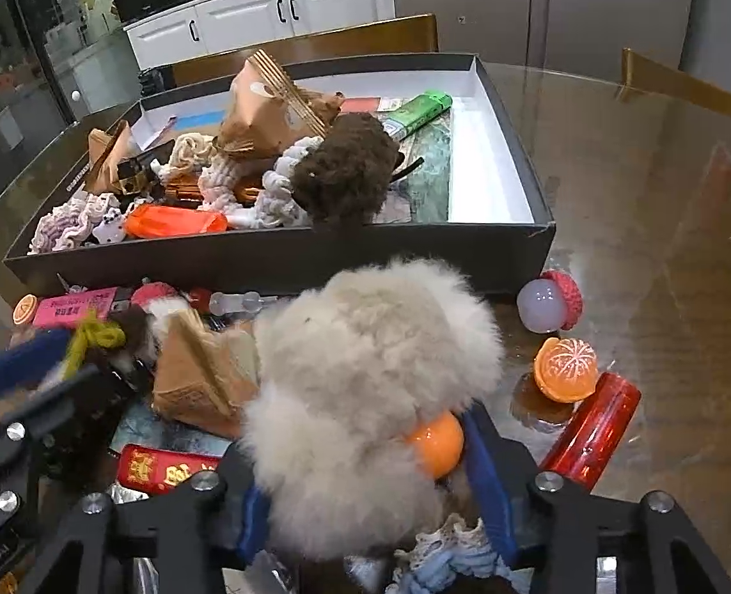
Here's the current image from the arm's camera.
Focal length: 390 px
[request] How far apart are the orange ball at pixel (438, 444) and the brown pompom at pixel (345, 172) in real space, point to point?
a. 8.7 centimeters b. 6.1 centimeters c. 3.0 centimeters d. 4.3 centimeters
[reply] a
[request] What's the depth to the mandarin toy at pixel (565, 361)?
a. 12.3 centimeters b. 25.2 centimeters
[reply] a
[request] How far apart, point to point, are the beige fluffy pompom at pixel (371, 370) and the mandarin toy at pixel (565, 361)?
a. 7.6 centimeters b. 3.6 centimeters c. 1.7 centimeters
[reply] a
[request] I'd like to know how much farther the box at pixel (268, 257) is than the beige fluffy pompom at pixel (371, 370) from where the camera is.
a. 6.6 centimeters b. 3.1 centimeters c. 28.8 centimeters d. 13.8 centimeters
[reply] a
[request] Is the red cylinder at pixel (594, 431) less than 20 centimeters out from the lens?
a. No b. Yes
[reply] b
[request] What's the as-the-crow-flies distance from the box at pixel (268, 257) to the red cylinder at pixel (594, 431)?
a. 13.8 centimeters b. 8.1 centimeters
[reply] a
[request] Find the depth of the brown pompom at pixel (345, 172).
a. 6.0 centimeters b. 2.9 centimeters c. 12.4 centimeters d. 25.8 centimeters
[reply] c
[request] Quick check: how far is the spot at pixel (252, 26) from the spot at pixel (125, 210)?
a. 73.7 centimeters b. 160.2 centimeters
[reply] b
